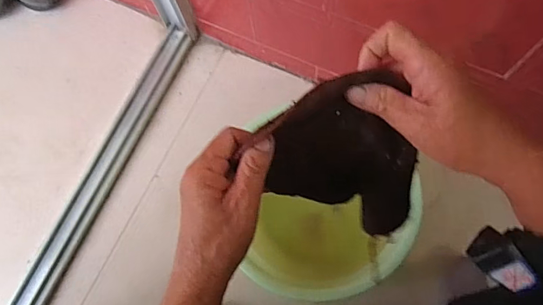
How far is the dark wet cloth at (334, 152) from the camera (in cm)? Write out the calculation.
Endpoints: (371, 69), (371, 236)
True size ≈ 15.6 cm
Size in the image = 236 - 69 = 167 px
Focal length ≈ 420 px
Distance = focal length * true size / size in the image = 420 * 15.6 / 167 = 39.2 cm
